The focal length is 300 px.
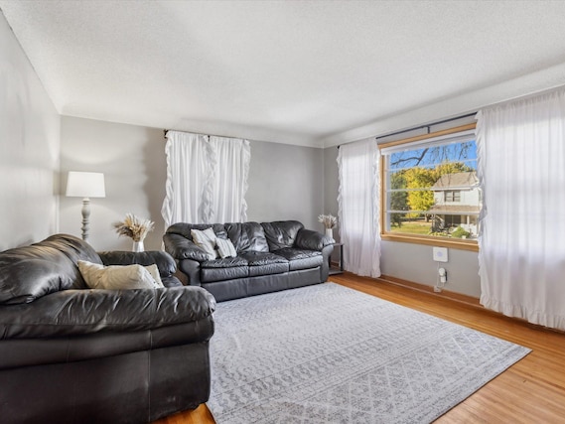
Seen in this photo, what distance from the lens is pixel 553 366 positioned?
2.15 m

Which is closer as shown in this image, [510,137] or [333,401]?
[333,401]

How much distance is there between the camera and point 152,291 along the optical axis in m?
1.64

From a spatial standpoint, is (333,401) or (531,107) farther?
(531,107)

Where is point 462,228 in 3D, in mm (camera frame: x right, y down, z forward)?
(2320, 217, 3844)

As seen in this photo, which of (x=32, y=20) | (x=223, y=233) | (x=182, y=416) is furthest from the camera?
(x=223, y=233)

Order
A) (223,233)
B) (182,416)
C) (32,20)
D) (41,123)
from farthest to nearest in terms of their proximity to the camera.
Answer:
(223,233), (41,123), (32,20), (182,416)

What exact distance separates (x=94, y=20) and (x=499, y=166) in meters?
3.90

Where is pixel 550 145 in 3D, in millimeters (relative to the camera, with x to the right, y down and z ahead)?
(2536, -630, 2808)

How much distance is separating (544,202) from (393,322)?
185 cm

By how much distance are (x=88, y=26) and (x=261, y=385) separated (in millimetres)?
2799

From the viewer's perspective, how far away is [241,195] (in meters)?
4.99

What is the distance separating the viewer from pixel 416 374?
204cm

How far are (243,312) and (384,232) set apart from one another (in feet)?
8.66

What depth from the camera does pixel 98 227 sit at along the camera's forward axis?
13.5ft

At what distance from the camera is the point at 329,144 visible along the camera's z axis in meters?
5.79

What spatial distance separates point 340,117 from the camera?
4439mm

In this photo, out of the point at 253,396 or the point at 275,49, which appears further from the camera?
the point at 275,49

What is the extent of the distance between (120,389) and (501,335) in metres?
3.04

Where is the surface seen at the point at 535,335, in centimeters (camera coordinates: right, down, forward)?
(231, 112, 271)

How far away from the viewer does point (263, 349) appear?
244cm

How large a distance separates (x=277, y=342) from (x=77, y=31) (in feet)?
9.48

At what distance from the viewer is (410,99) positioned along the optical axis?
368cm
